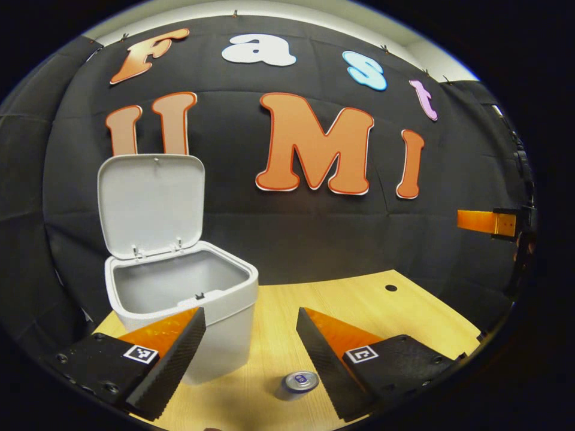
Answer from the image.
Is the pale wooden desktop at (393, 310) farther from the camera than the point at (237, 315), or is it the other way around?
The pale wooden desktop at (393, 310).
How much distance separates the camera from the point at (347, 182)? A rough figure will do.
57 centimeters.
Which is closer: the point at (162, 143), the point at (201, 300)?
The point at (201, 300).
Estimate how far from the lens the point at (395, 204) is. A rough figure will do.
65 centimeters.
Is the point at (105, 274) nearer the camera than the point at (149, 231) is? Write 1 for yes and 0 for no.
1
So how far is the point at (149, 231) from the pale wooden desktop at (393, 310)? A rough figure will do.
70 centimeters.
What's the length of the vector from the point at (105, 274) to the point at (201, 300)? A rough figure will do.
17 centimeters.
